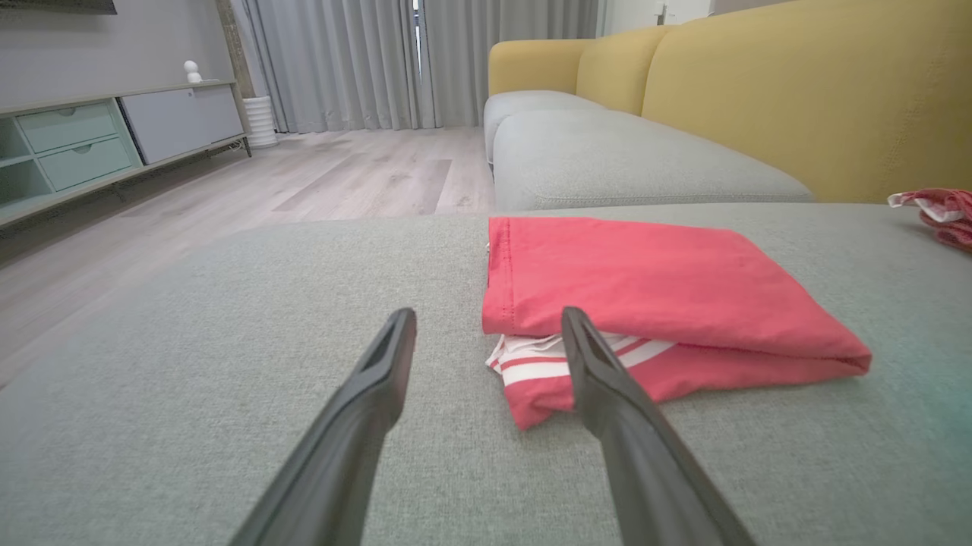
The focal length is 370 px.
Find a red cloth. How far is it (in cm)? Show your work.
Position in the image: (673, 283)
Edge pixels: (485, 298), (844, 327)
Apparent size = √((844 − 485)² + (327 − 298)²) = 360 px
True size ≈ 20.2 cm
Depth = focal length × true size / apparent size = 370 × 20.2 / 360 = 20.8 cm
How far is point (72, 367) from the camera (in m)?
0.243
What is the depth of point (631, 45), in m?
1.594
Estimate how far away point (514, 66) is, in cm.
244.9
